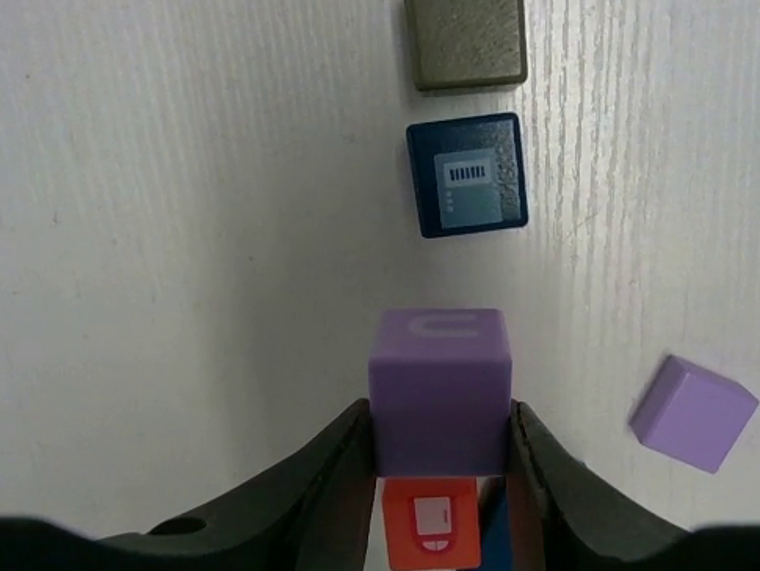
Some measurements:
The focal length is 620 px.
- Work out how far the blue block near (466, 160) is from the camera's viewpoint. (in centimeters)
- roughly 16.0 centimeters
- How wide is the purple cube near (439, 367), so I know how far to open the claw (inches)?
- roughly 1.1 inches
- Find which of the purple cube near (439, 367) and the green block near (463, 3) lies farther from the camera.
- the green block
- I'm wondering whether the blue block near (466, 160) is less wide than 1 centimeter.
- no
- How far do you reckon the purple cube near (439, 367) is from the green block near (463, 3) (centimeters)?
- roughly 9.1 centimeters
